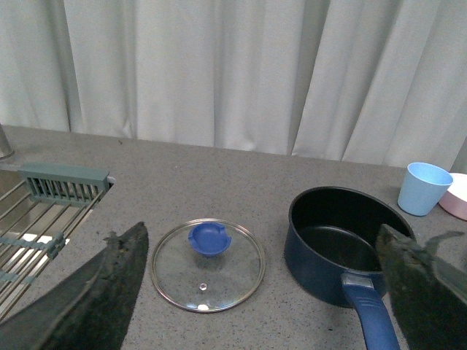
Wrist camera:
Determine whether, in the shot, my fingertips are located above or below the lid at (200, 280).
above
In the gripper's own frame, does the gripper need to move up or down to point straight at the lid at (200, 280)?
down
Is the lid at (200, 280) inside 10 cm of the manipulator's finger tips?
no
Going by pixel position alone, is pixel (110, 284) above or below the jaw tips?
below
